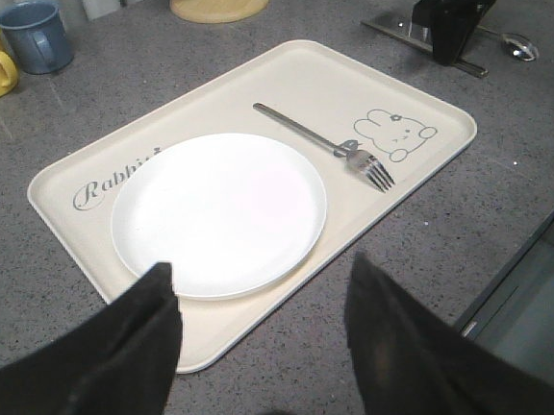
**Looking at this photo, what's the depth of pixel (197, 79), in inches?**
22 in.

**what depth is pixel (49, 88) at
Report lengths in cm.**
57 cm.

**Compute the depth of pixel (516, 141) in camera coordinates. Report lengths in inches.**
18 in.

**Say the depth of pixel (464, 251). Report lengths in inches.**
15 in.

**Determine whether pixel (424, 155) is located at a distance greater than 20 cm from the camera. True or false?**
True.

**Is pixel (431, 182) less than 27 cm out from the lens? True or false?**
False.

